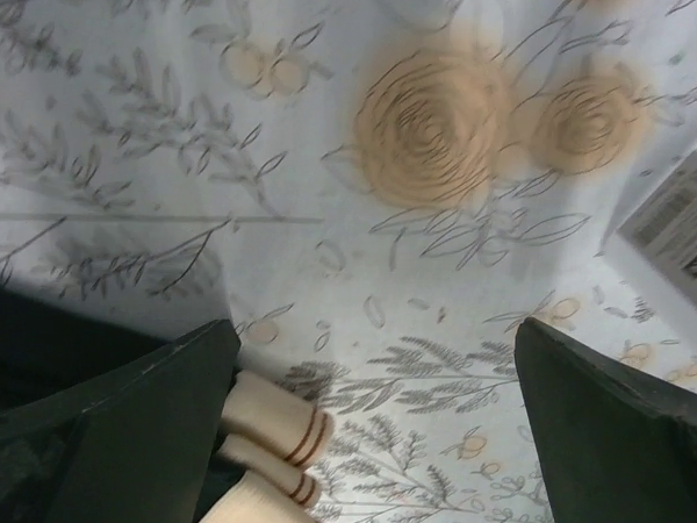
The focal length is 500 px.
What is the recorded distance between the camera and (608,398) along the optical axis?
0.086 meters

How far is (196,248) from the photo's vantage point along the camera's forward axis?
136mm

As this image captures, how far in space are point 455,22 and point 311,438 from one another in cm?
11.8

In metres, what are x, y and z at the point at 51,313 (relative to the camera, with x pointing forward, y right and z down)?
(0.141, -0.081, 0.014)

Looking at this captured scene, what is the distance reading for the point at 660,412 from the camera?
0.075m

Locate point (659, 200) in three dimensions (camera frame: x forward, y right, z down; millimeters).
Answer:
(135, 86, -17)

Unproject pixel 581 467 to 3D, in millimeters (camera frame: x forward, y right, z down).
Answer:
(98, 47, 42)

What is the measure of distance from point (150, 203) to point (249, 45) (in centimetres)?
4.6

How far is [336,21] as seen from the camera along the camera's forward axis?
0.360 ft

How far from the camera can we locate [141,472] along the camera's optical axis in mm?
95

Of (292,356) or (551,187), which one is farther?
(292,356)

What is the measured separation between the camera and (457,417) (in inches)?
7.28

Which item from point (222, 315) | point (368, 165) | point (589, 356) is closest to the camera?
point (589, 356)

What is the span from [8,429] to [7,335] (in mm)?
78

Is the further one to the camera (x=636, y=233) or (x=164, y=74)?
(x=636, y=233)

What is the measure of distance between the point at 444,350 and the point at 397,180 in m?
0.064

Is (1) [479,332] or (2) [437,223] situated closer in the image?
(2) [437,223]

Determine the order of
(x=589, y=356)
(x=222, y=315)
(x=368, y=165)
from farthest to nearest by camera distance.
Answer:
1. (x=222, y=315)
2. (x=368, y=165)
3. (x=589, y=356)

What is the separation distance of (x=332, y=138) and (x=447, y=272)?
53mm

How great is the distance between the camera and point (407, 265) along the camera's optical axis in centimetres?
14.6

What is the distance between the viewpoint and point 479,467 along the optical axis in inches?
8.00

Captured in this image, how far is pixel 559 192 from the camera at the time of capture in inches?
5.43

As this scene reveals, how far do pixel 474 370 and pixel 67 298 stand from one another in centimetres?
12.8
